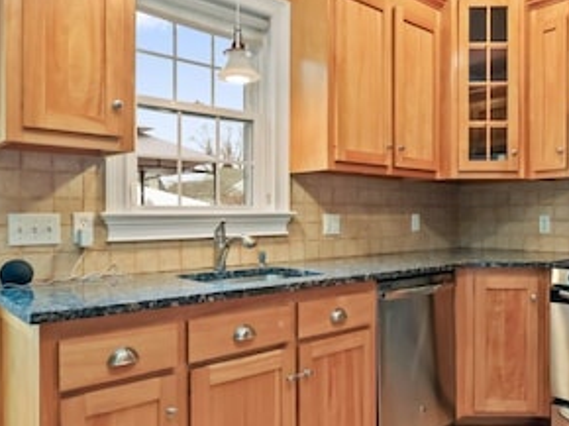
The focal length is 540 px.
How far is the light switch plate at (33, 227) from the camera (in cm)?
197.2
